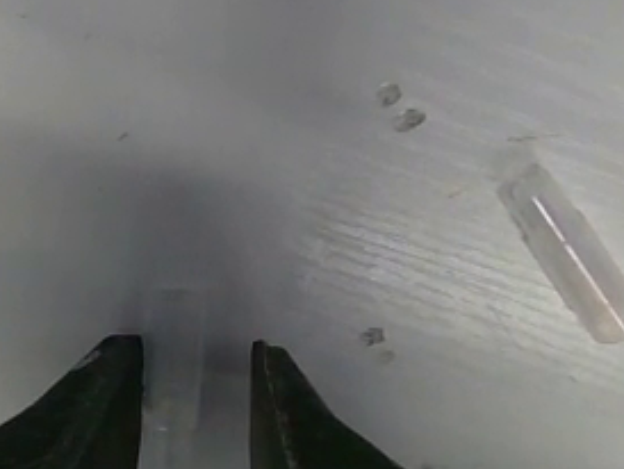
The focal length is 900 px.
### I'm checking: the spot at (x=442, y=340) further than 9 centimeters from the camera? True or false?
true

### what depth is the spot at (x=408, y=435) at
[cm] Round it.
16 centimeters

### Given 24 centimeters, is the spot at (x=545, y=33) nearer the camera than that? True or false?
true

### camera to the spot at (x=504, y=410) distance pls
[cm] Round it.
17 centimeters

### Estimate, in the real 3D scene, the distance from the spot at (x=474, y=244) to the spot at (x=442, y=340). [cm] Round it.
2 centimeters

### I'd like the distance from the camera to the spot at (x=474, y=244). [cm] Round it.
15 centimeters

